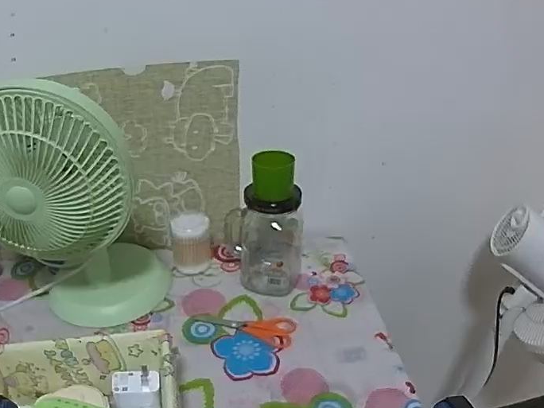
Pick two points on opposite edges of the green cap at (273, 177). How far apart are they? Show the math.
True span ≈ 6.3 cm
Edges: (273, 150), (273, 202)
Apparent span = 202 − 150 = 52 px
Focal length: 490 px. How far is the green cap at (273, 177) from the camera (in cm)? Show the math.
Distance = focal length × true span ÷ apparent span = 490 × 6.3 ÷ 52 = 59.4 cm
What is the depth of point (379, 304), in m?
0.883
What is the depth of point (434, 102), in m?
0.665
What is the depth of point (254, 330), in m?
0.601
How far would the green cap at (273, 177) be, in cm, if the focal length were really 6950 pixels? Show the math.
Distance = focal length × true span ÷ apparent span = 6950 × 6.3 ÷ 52 = 842.0 cm
